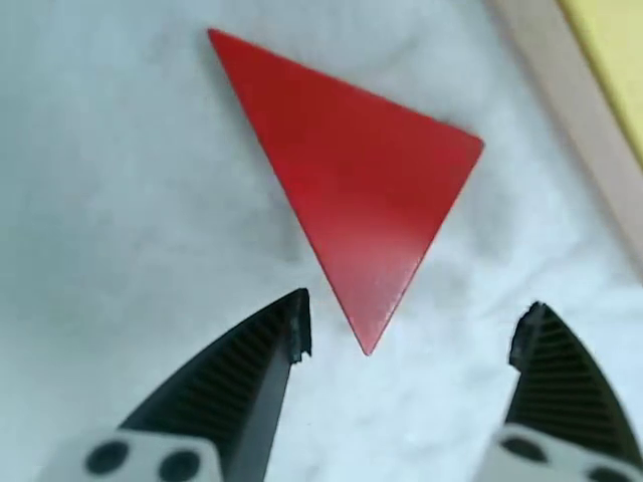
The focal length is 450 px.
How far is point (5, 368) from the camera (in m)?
0.15
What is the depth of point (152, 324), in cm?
14.4
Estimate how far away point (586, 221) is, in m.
0.13
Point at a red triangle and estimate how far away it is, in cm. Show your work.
Location: (352, 171)
Endpoints: (285, 193), (435, 119)
Apparent size = √((435 - 285)² + (193 - 119)²) = 167 px
Actual size ≈ 4.2 cm
Distance from the camera = focal length × actual size / apparent size = 450 × 4.2 / 167 = 11.3 cm
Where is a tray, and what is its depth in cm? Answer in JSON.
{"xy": [563, 90], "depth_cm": 10.9}
